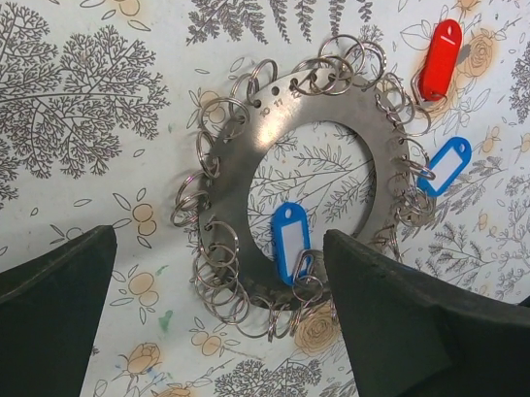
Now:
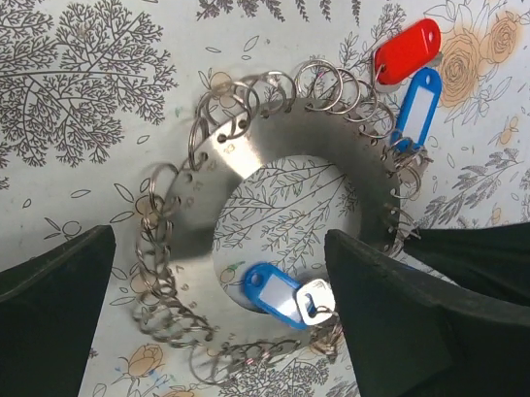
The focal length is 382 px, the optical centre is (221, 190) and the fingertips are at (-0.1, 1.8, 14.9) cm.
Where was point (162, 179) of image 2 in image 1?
[156, 189]
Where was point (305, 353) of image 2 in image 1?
[297, 354]
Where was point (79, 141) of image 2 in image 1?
[81, 155]
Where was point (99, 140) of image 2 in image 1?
[99, 154]
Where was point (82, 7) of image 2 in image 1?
[83, 37]
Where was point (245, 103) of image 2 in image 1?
[232, 118]
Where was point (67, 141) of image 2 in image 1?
[70, 155]
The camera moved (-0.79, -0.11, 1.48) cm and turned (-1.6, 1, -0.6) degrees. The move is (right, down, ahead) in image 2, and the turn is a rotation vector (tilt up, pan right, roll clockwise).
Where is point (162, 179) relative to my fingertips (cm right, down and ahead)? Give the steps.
In image 1: (156, 189)
Lens distortion: small, but the parallax is too slight for a reliable depth
Depth by eye ≈ 16.4 cm
Right of the camera = (x - centre x) · depth / focal length = (162 - 221) · 16.4 / 382 = -2.5 cm
Down from the camera = (y - centre y) · depth / focal length = (179 - 190) · 16.4 / 382 = -0.5 cm
From the fingertips = (right, down, depth) - fingertips = (-2.5, -0.5, 16.4) - (-0.1, 1.8, 14.9) = (-2.4, -2.3, 1.5) cm
Between the fingers? no
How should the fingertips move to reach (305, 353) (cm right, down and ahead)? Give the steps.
In image 1: (297, 354)
Lens distortion: small
Corrected for the turn = (297, 354) rotated by (1.6, -1, 0.6) degrees = (288, 342)
Disparity in x = 288 - 305 = -17 px
Pixels from centre = 288 - 221 = 67 px
Depth = (focal length · move right - pixels from centre · move ahead) / disparity = (382 · (-0.79) - 67 · 1.48) / (-17) = (-301.78 - 99.16) / (-17) = -400.94 / (-17) = 23.6 cm
Right of the camera = (x - centre x) · depth / focal length = (305 - 221) · 23.6 / 382 = 5.2 cm
Down from the camera = (y - centre y) · depth / focal length = (353 - 190) · 23.6 / 382 = 10.1 cm
From the fingertips = (right, down, depth) - fingertips = (5.2, 10.1, 23.6) - (-0.1, 1.8, 14.9) = (5.3, 8.3, 8.7) cm
Between the fingers? no
